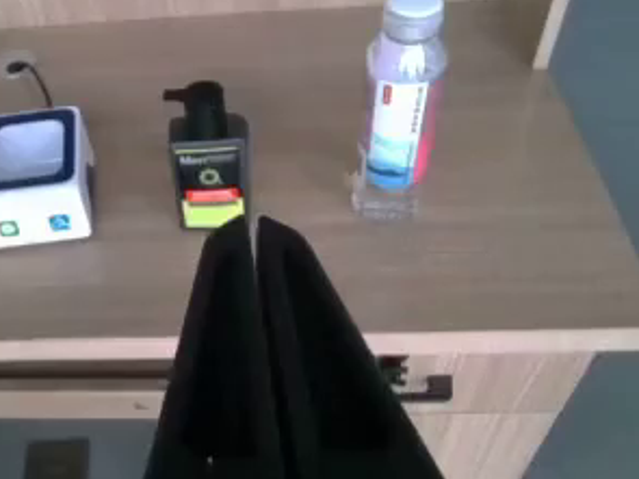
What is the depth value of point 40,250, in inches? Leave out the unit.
22
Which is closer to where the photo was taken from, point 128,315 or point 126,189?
point 128,315
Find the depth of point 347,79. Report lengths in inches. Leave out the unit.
29
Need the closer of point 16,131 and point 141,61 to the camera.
point 16,131
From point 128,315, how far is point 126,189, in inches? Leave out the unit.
5
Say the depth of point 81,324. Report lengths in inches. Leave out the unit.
21
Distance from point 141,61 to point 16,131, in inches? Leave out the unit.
7
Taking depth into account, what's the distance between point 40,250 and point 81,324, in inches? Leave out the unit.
4
